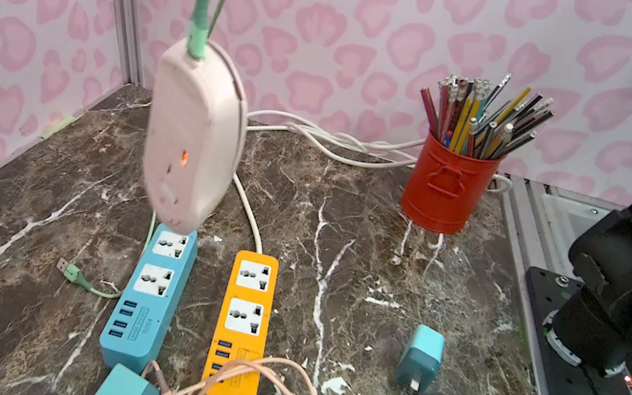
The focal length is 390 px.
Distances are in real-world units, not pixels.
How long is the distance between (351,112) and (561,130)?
1.057ft

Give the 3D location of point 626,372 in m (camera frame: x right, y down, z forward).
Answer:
(0.313, 0.169, 0.474)

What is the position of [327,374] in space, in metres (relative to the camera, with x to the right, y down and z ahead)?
(0.007, 0.162, 0.389)

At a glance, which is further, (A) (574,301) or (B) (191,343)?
(A) (574,301)

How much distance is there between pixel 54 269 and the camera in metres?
0.392

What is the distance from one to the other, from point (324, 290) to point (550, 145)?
1.531ft

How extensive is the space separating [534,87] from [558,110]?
0.049m

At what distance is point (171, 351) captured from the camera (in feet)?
1.193

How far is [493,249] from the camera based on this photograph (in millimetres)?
585

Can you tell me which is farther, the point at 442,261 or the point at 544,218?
the point at 544,218

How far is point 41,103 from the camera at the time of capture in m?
0.570

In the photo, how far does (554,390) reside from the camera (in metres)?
0.426

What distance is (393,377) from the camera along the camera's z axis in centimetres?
40.6

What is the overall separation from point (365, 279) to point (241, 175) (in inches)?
9.28

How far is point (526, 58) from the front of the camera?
643mm

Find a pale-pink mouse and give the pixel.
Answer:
(195, 137)

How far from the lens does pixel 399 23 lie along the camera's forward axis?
2.135 ft
